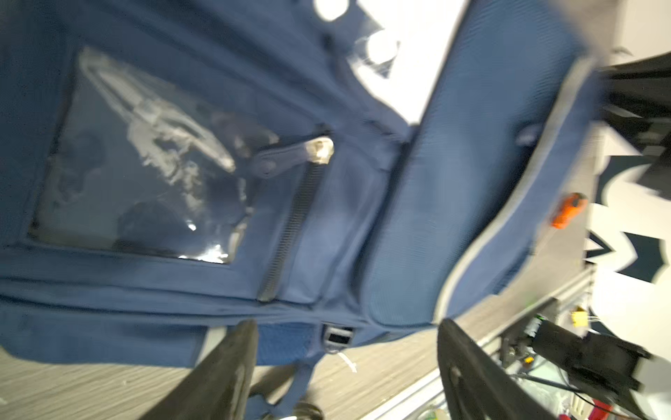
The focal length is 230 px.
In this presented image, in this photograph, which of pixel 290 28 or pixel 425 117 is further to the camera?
pixel 425 117

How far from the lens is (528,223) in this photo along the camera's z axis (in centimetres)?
21.4

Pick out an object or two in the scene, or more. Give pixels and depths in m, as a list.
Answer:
- small strap buckle (337, 336): 0.204 m

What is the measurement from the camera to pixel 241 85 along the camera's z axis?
10.4 cm

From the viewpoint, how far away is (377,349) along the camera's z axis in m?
0.281

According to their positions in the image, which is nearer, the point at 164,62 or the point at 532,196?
the point at 164,62

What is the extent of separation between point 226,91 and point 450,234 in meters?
0.177

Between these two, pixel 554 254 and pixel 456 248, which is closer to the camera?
pixel 456 248

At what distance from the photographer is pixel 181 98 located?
0.106 m

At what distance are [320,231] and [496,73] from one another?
154 mm

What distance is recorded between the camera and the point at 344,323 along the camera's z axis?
196mm

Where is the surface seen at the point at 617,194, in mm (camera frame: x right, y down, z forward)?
(655, -19, 555)

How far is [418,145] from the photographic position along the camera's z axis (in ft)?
0.490

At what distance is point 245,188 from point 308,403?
229 mm

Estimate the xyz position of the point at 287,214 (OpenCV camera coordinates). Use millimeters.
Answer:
(-32, 6, 142)

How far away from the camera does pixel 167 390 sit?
0.178 m

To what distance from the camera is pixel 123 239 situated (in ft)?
0.398

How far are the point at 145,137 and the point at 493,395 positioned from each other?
158 millimetres
